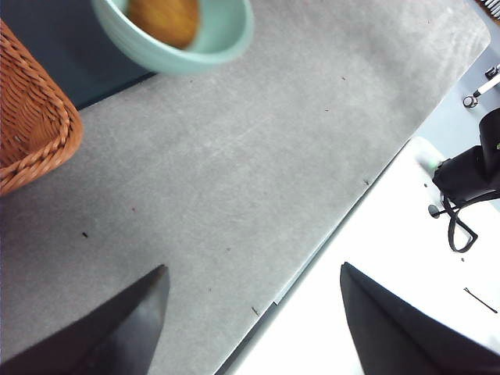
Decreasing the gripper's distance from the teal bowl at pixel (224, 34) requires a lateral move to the left.
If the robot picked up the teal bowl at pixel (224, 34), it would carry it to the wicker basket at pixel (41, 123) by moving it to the left in the frame.
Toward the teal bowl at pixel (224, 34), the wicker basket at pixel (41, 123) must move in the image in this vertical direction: up.
